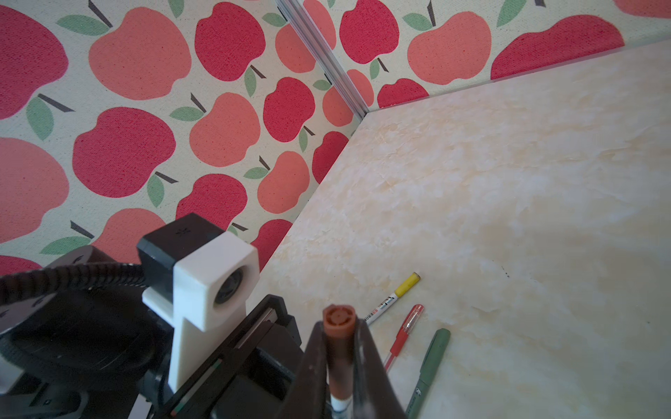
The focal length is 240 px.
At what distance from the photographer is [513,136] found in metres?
0.375

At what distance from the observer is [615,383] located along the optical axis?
18.6 centimetres

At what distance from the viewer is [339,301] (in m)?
0.408

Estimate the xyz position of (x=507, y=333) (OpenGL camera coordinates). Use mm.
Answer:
(176, -131, -243)

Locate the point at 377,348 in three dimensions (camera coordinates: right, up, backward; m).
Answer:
(0.053, -0.191, -0.320)

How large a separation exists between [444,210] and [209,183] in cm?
54.2

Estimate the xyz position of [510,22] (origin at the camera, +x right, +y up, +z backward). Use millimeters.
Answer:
(310, 301, -424)

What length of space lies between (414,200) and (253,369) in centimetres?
35.7

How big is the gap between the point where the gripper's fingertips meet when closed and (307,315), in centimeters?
37.8

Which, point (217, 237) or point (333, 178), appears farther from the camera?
point (333, 178)

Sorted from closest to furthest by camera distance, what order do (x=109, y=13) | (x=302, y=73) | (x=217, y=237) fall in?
(x=217, y=237) < (x=109, y=13) < (x=302, y=73)

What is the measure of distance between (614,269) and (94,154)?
31.43 inches

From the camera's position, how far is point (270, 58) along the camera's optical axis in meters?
0.647

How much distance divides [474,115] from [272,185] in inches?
20.74

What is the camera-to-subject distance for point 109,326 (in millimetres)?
143

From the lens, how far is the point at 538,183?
0.309 m

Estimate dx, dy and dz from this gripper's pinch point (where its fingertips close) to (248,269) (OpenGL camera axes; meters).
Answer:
(-0.046, 0.017, -0.026)

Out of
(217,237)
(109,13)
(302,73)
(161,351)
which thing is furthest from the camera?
(302,73)

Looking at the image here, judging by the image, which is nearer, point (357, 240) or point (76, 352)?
point (76, 352)

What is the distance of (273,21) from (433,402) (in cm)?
81.6

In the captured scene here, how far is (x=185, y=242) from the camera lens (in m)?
0.110

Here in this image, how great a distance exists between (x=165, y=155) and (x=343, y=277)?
0.475 meters

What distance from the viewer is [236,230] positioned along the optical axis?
0.641m

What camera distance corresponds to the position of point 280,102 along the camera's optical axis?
2.218ft

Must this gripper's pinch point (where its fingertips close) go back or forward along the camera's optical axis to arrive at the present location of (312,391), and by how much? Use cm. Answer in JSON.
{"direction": "back", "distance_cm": 3.4}

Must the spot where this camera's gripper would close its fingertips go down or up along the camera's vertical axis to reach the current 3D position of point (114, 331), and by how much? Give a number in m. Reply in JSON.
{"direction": "down", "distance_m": 0.027}

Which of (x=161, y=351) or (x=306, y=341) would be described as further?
(x=306, y=341)
